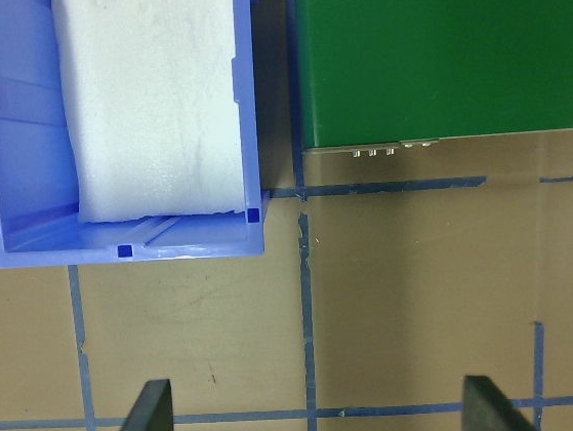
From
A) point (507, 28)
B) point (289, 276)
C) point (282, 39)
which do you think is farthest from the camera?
point (289, 276)

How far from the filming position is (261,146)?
0.466m

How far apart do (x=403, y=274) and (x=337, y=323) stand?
85 millimetres

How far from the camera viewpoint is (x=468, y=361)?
1.642 ft

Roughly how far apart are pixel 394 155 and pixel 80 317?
0.363 metres

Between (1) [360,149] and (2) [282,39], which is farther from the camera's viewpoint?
(2) [282,39]

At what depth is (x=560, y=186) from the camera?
1.553 ft

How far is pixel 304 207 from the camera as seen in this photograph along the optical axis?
18.74 inches

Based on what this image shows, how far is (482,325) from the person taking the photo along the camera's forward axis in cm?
49.5

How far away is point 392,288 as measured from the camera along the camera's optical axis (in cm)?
48.9

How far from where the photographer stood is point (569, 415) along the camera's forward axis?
1.673ft

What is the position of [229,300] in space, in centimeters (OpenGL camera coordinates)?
(-6.0, -8.8, -49.0)

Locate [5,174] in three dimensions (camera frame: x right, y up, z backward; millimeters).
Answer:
(-211, 30, -351)

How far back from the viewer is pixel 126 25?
412 mm

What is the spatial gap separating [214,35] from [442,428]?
1.509ft

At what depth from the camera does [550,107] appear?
1.282 ft

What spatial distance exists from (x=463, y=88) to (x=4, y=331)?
509 millimetres

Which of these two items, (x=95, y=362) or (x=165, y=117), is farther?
(x=95, y=362)

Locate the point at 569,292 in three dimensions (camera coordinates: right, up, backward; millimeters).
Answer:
(290, -79, -490)

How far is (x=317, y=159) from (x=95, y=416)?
0.364m

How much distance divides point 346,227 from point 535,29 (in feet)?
0.766

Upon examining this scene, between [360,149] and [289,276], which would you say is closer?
[360,149]

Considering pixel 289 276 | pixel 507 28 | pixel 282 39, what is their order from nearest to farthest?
1. pixel 507 28
2. pixel 282 39
3. pixel 289 276
